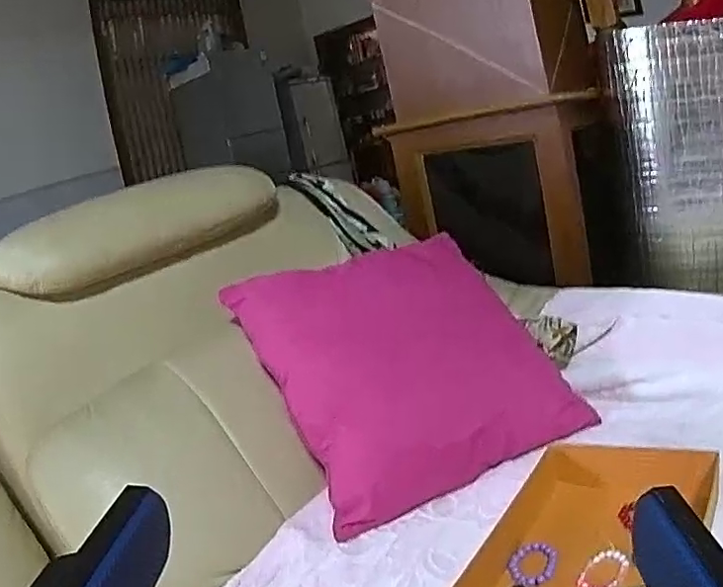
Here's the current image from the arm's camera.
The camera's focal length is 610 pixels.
Operator: Where along the depth axis is the point at (638, 442), counting from the camera (feet)?
Robot: 2.3
Operator: Let me check the distance from the point at (347, 85) to the point at (663, 33). Answer in feet.
Robot: 14.5
Operator: pink cushion visible?
Robot: Yes.
